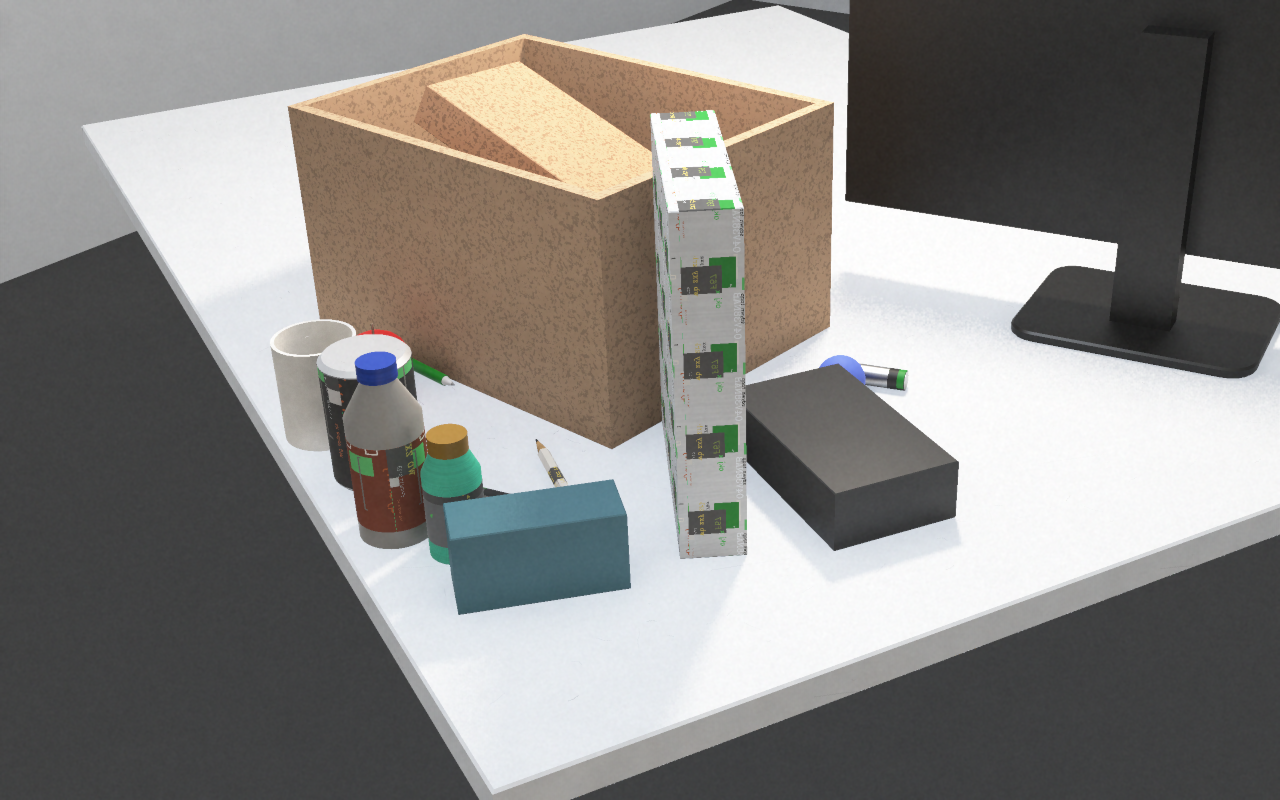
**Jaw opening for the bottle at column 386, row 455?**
0.057 m.

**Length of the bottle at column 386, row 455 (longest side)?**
0.151 m.

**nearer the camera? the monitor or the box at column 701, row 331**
The box.

